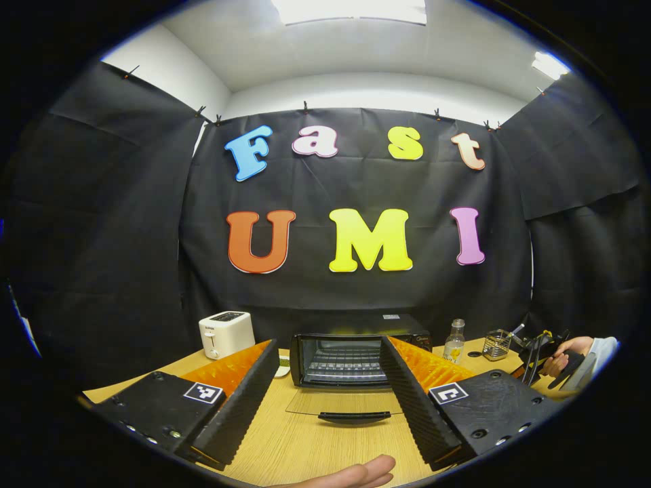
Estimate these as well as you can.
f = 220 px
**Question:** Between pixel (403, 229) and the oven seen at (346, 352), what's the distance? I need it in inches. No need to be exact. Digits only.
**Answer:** 23

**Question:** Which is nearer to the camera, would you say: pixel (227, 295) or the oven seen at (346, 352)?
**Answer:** oven seen at (346, 352)

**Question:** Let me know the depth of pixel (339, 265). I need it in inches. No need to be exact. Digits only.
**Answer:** 33

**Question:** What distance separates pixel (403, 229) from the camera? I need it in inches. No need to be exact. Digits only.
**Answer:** 33

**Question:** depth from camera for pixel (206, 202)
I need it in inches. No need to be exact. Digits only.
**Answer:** 35

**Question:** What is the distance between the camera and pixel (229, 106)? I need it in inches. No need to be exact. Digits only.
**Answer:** 49

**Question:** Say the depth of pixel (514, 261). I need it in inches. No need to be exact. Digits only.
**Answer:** 28

